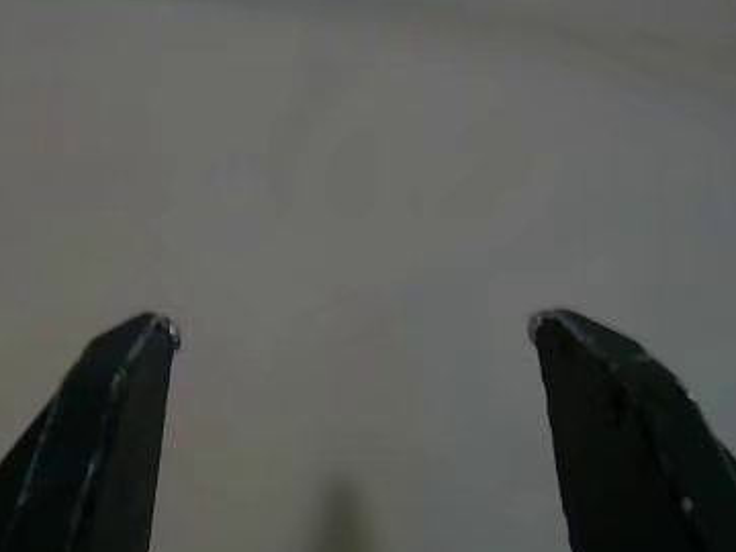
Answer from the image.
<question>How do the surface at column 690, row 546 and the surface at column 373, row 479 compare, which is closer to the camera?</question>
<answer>the surface at column 690, row 546</answer>
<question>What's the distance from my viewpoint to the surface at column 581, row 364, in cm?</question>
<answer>9.5cm</answer>
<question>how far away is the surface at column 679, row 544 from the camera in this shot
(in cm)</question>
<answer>7.5cm</answer>
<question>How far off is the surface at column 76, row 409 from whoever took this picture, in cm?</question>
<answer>7.8cm</answer>
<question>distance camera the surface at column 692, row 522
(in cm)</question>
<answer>7.3cm</answer>
